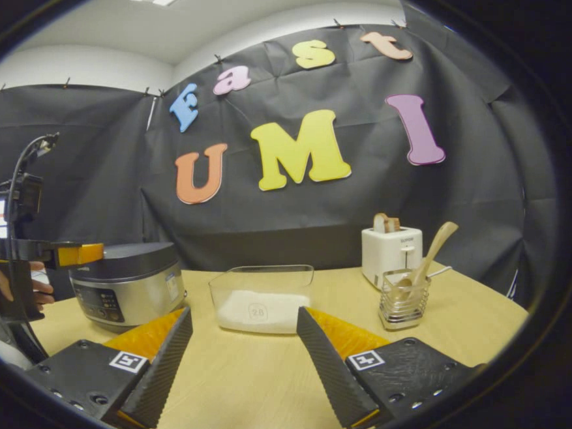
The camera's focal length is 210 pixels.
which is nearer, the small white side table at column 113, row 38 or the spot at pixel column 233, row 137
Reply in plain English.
I don't see a small white side table.
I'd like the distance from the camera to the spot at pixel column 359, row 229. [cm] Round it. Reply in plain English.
Its depth is about 76 centimetres.
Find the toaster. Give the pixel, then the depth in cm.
column 391, row 246, 50 centimetres
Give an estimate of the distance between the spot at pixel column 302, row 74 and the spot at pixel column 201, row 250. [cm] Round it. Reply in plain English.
Approximately 108 centimetres.
